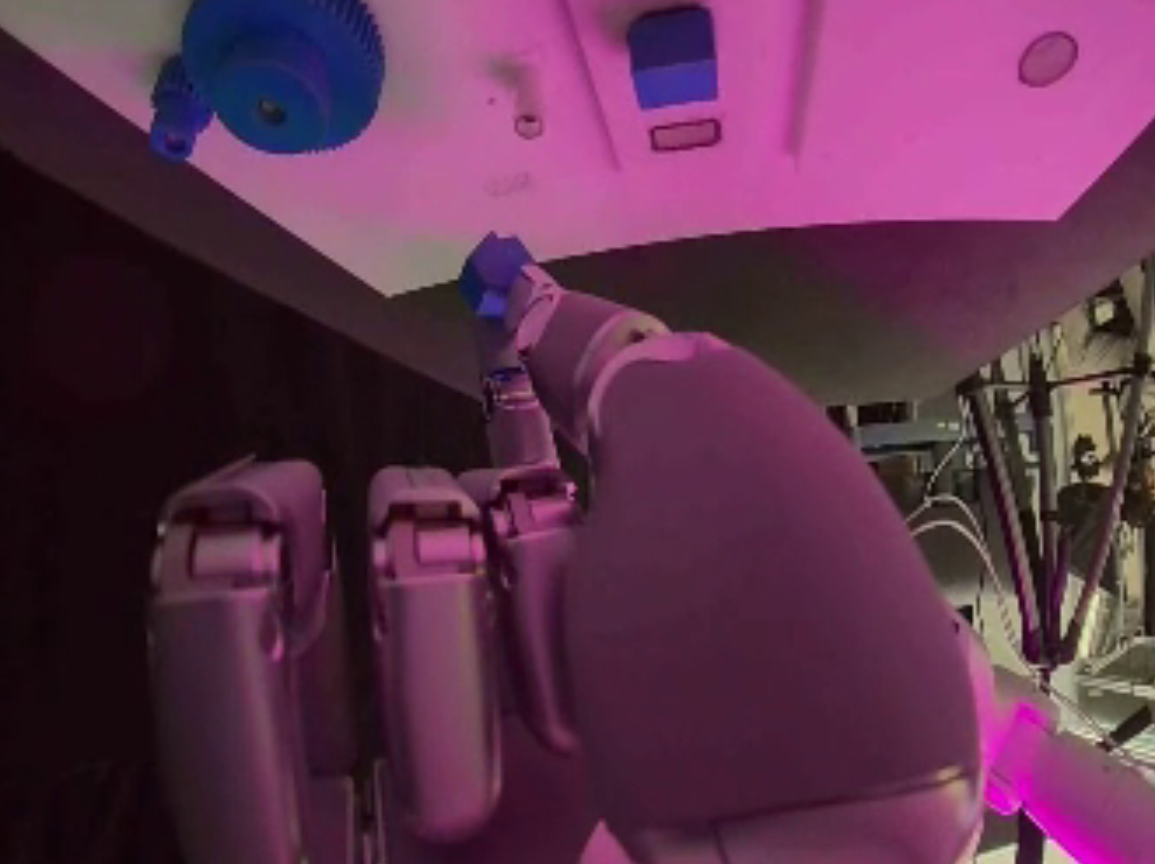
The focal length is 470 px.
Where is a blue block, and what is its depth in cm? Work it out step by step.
Pixel: (670, 54)
Opposite edges: (667, 13), (680, 103)
Size in the image = √((680 - 667)² + (103 - 13)²) = 91 px
Real size ≈ 2.0 cm
Depth = focal length · real size / size in the image = 470 · 2.0 / 91 = 10.3 cm
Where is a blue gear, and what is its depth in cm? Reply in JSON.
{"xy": [292, 57], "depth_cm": 9.1}
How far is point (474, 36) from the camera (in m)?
0.115
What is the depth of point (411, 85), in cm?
12.9
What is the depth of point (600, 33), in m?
0.112
